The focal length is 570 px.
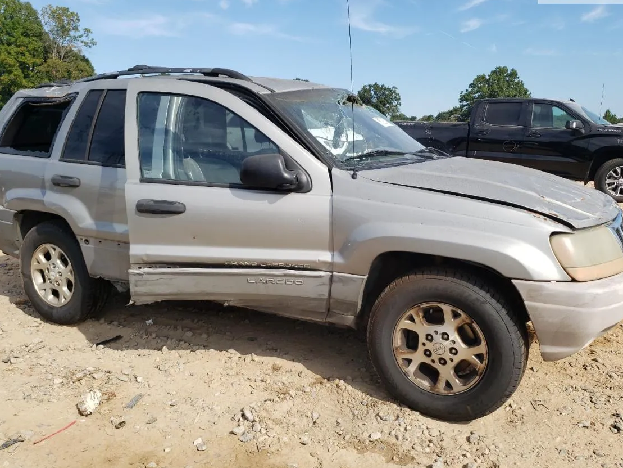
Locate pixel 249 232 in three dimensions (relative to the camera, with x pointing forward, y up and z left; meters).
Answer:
(3.43, 0.01, 0.38)

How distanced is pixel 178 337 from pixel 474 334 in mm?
2269

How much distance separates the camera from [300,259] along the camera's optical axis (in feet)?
11.0

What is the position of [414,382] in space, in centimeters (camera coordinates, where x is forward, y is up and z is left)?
(316, -83, -57)

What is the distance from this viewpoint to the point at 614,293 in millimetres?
2863

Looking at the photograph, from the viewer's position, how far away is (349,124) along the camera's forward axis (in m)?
3.88

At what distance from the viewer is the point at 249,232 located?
11.3 feet

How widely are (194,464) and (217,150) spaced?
185 centimetres

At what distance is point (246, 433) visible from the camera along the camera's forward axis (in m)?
3.09

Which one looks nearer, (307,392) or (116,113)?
(307,392)

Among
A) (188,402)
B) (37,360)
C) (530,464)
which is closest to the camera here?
(530,464)

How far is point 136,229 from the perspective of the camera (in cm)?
366

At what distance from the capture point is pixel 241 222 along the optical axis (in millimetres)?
3430

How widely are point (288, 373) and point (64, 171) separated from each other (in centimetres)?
225

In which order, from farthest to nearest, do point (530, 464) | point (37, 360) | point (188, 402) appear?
1. point (37, 360)
2. point (188, 402)
3. point (530, 464)

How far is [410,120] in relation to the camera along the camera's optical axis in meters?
12.3

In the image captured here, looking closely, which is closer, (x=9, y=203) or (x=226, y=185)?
(x=226, y=185)

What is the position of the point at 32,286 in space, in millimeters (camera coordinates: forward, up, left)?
(4656, -427, 2288)

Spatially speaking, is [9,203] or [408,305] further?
[9,203]

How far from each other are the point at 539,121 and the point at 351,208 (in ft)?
28.2

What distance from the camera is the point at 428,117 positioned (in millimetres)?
18357

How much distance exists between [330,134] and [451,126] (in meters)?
8.11

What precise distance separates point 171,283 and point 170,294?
0.08 meters
